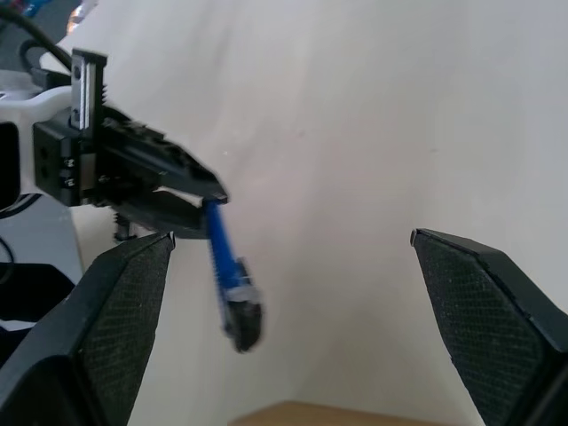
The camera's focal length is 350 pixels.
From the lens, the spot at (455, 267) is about 7.9 centimetres away.
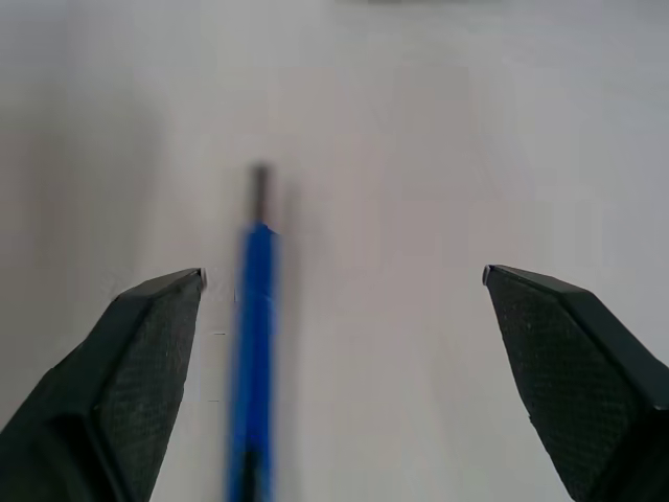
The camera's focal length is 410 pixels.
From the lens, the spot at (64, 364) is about 6.1 centimetres away.
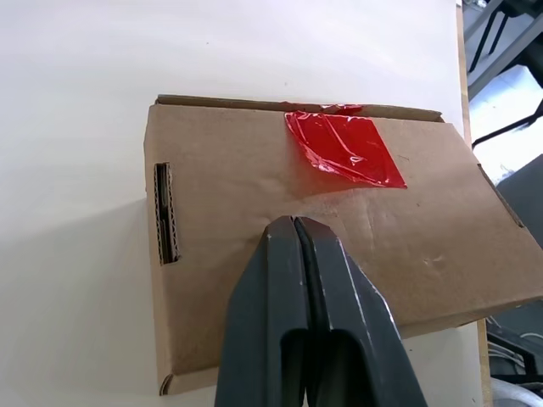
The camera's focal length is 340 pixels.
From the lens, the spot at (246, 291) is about 6.5 centimetres away.
